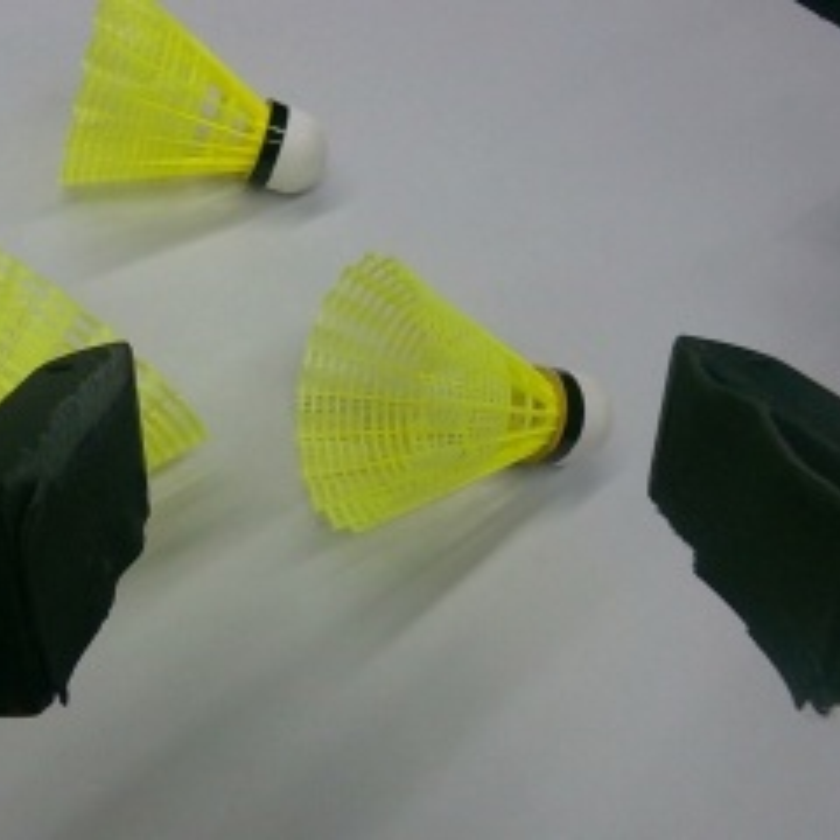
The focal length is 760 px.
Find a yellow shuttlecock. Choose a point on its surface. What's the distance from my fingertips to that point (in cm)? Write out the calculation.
Where the fingertips would meet: pixel (417, 433), depth ≈ 11.2 cm
Yellow shuttlecock: pixel (428, 411), depth ≈ 19.1 cm
Ahead = object depth − fingertip depth = 19.1 − 11.2 = 7.9 cm
Right of the fingertips ≈ 1.0 cm
Down from the fingertips ≈ -0.4 cm
Total distance = √(ahead² + right² + down²) = √(7.9² + 1.0² + (-0.4)²) = 8.0 cm
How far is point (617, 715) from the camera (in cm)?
18.3
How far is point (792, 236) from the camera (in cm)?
29.7
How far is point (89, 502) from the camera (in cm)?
8.6
